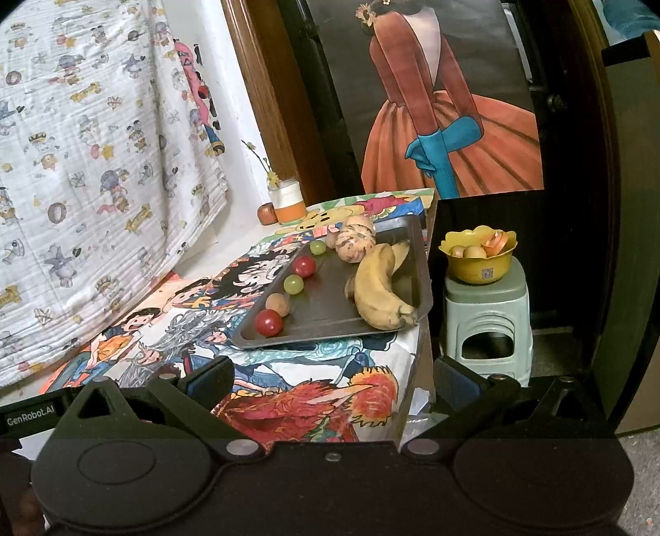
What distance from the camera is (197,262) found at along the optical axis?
0.66 metres

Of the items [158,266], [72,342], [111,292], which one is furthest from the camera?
[158,266]

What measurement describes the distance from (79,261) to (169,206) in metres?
0.24

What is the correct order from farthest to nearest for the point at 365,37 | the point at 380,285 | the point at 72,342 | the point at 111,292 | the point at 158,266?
the point at 365,37 → the point at 158,266 → the point at 111,292 → the point at 72,342 → the point at 380,285

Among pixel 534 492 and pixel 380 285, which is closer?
pixel 534 492

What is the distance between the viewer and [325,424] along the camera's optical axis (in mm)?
187

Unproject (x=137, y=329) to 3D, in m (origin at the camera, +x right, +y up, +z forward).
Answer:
(-0.322, -0.075, 0.431)

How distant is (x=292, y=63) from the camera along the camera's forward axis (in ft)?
2.61

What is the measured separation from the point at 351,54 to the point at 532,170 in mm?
662

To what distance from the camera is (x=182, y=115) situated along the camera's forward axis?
0.58 m

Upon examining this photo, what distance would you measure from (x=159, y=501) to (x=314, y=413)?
6.83 inches

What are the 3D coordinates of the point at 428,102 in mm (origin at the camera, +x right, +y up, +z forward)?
(285, 543, 773)

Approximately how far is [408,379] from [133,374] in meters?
0.31

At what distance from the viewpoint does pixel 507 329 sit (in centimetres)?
72.8

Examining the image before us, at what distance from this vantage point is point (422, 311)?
0.798 feet

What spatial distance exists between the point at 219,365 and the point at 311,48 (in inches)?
41.02

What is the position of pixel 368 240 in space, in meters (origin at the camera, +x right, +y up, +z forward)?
(0.045, 0.057, 0.393)

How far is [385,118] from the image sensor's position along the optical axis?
843mm

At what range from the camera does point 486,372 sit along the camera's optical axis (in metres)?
0.78

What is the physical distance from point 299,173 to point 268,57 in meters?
0.37

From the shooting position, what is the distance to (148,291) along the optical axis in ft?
1.70

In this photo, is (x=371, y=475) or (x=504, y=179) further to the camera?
(x=504, y=179)
